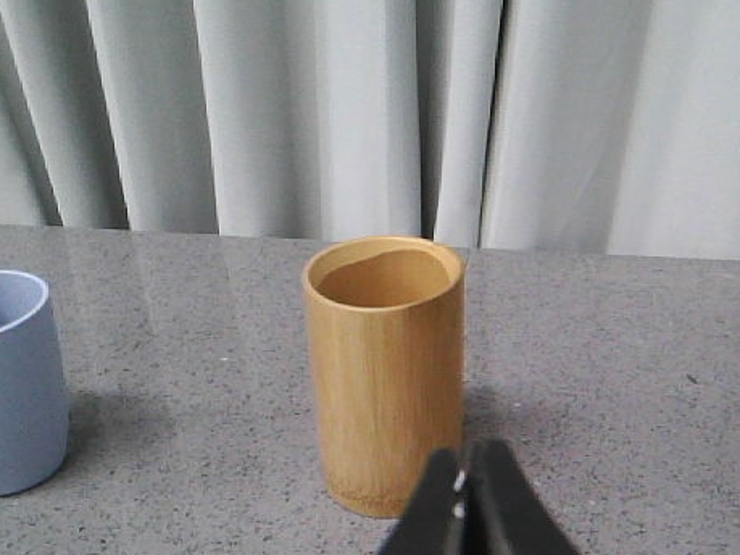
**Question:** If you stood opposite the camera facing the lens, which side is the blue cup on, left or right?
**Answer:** Right

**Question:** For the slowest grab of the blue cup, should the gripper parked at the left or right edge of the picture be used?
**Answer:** Right

